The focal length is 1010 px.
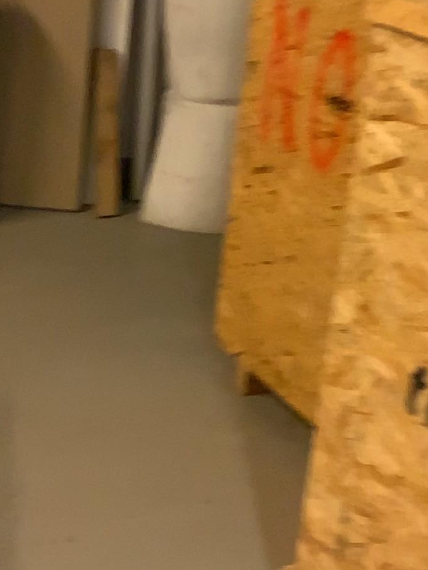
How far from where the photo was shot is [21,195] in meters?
4.57

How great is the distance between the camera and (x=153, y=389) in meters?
3.17

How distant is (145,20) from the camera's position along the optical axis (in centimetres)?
459

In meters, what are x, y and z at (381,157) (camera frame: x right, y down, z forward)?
(0.29, -0.22, 1.71)

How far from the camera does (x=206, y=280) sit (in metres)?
4.00

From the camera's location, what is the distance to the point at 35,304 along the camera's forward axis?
366cm

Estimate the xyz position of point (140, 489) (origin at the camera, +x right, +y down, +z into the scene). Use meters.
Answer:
(-0.19, 0.52, 2.68)

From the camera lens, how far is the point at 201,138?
436cm

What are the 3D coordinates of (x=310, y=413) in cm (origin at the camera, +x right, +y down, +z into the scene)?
(27, 35, 282)

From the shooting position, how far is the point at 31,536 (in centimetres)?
245

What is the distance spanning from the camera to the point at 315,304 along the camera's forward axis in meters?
2.73

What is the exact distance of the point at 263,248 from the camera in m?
2.91
